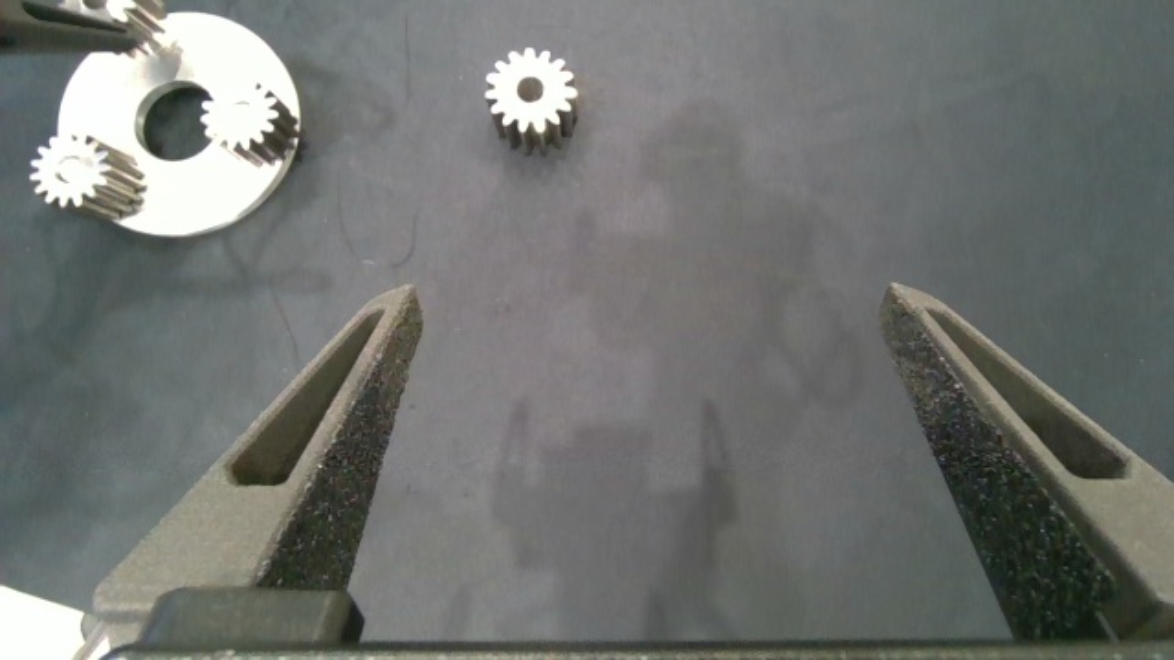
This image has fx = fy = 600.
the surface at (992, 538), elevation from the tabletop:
24.5 cm
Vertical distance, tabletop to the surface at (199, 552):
26.7 cm
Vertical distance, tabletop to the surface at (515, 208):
0.0 cm
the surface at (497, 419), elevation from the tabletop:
0.0 cm
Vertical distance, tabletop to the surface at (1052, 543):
25.8 cm
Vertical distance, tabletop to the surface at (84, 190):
3.6 cm
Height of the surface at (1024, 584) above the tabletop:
25.2 cm
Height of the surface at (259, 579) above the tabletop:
26.9 cm
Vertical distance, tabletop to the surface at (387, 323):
22.9 cm
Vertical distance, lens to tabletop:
33.7 cm
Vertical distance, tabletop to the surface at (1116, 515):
26.4 cm
